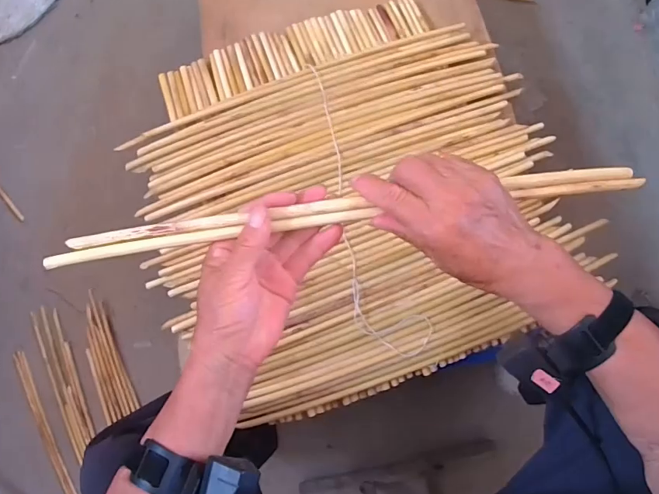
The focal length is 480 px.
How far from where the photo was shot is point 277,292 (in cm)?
35.3

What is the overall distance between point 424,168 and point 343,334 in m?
0.283

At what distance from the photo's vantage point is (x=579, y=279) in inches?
12.27

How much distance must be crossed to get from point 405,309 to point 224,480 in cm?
32.9

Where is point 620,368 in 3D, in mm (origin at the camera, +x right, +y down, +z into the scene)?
(206, 86, 285)

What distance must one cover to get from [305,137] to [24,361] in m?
0.692

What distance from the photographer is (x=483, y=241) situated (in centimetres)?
31.0

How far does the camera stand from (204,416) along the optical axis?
0.311 m

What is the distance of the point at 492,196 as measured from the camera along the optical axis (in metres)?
0.316

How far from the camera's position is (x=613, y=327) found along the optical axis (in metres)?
0.294

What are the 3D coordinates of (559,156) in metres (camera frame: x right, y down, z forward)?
(0.419, -0.165, 0.790)

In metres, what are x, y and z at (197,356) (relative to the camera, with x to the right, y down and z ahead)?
(-0.092, 0.076, 0.319)

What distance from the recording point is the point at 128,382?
0.769m

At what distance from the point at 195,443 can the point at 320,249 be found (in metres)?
0.168

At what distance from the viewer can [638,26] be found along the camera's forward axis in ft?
2.588

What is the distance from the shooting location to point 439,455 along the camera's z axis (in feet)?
2.295

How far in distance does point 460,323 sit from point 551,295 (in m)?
0.253
